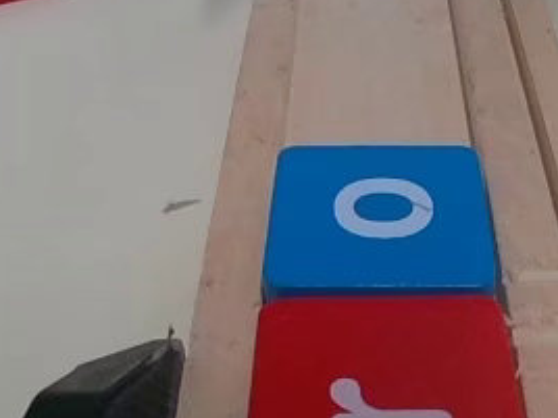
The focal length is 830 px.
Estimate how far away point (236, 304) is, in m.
0.108
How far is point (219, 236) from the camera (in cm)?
11.9
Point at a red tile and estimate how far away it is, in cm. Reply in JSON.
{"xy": [386, 400], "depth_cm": 8.8}
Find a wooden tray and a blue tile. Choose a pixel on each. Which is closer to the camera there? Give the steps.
Wooden tray: pixel (394, 36), depth: about 15.9 cm
Blue tile: pixel (371, 219), depth: about 11.0 cm
Depths: 11.0 < 15.9
Closer to the camera: blue tile
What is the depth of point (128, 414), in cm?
8.0
